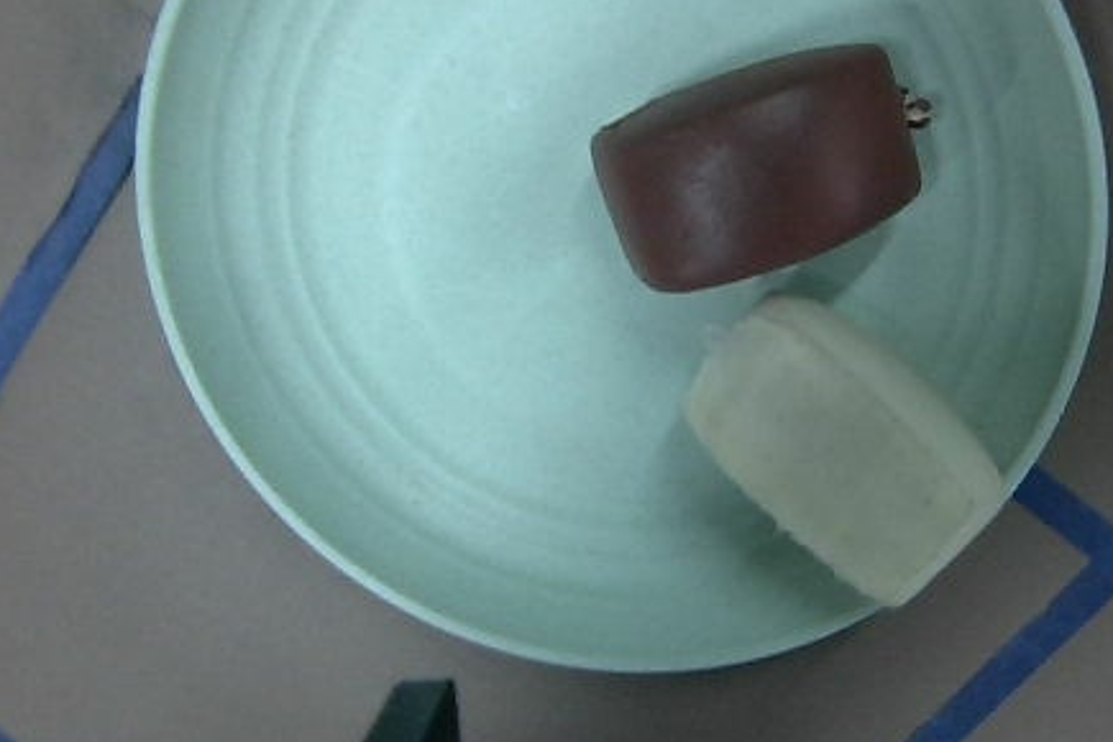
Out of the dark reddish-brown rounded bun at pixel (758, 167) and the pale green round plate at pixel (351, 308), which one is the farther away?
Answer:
The pale green round plate.
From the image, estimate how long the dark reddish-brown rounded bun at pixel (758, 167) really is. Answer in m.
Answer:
0.067 m.
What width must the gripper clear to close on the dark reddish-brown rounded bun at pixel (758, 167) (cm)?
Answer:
3.9 cm.
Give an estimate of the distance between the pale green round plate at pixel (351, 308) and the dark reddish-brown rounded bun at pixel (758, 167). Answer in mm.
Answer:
108 mm.
